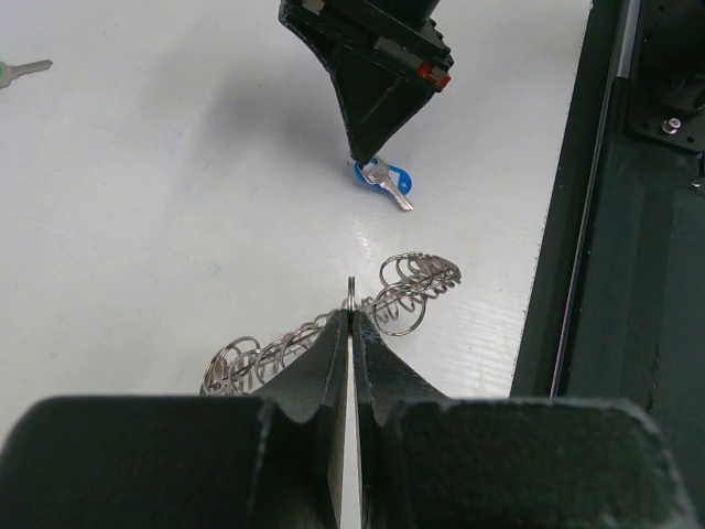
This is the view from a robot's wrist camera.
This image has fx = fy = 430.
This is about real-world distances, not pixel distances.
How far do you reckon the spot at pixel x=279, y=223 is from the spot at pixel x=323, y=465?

Roughly 285 mm

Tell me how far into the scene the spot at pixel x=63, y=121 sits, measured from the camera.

Roughly 338 mm

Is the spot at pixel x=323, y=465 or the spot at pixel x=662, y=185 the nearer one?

The spot at pixel x=323, y=465

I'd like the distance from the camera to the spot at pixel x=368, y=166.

Roughly 330 mm

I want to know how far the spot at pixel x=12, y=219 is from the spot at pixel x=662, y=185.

Roughly 513 mm

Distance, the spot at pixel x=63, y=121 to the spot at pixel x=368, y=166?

Roughly 244 mm

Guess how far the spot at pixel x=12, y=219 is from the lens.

Roughly 312 mm

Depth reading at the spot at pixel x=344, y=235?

Roughly 329 mm

